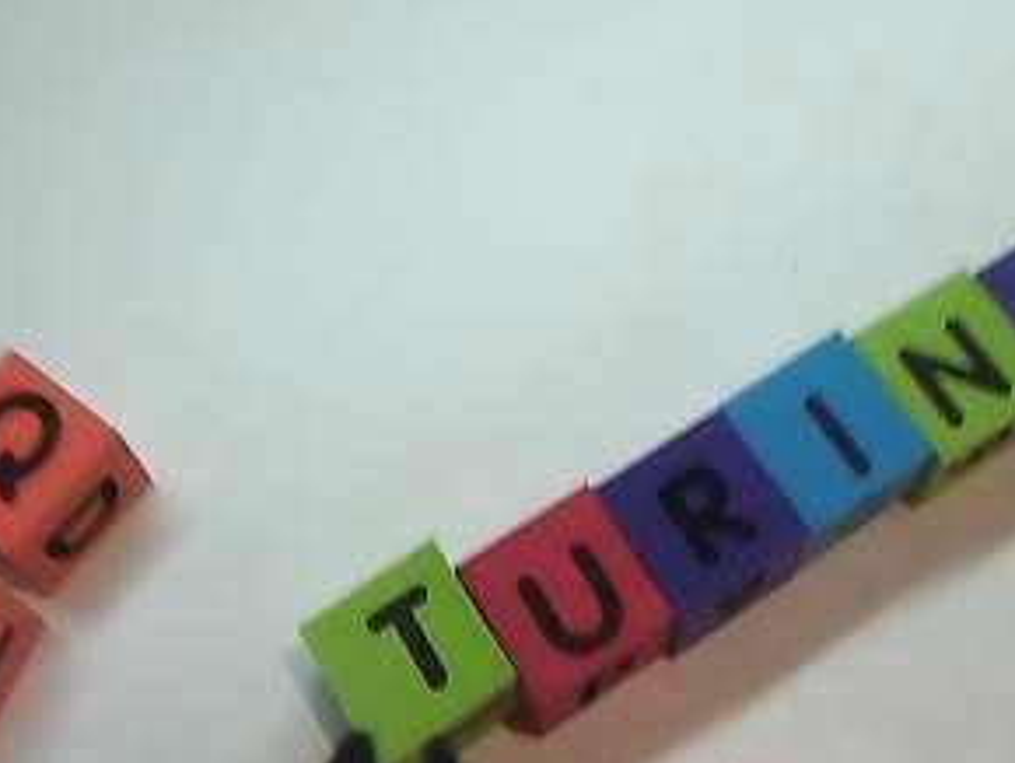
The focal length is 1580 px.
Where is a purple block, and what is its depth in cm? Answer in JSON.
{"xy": [701, 509], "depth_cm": 50.4}
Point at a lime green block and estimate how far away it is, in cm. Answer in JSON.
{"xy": [404, 649], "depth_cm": 48.6}
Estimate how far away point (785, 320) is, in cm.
58.9
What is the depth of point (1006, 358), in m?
0.53
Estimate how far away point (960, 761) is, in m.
0.52
